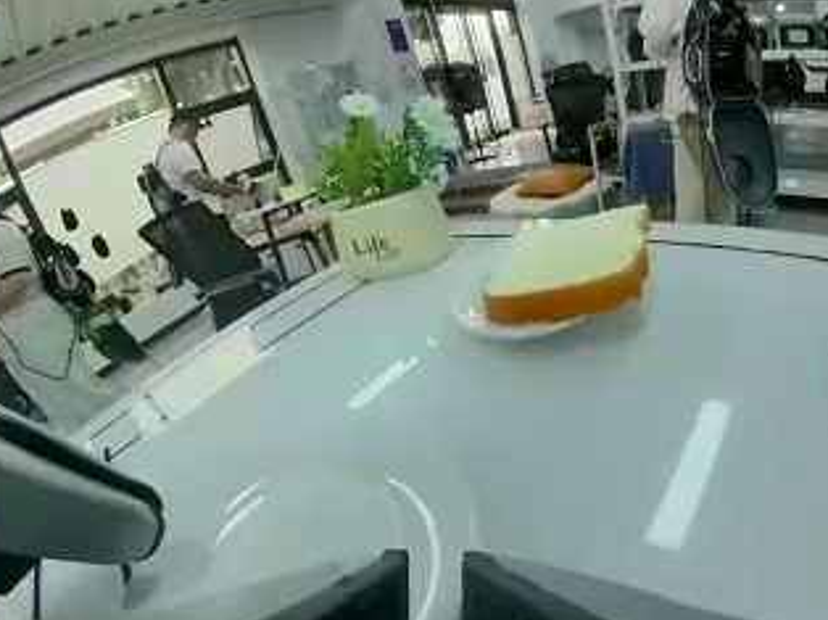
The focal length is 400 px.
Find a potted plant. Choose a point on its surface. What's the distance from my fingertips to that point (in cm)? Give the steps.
Where the fingertips would meet: pixel (410, 547), depth: about 10.7 cm
Potted plant: pixel (388, 228), depth: about 37.7 cm
Ahead = object depth - fingertip depth = 37.7 - 10.7 = 27.0 cm
Right of the fingertips: about -3.9 cm
Down from the fingertips: about -18.4 cm
Total distance = sqrt(ahead^2 + right^2 + down^2) = sqrt(27.0^2 + (-3.9)^2 + (-18.4)^2) = 32.9 cm
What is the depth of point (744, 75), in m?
1.087
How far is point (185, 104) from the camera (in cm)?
321.8
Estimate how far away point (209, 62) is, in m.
3.221
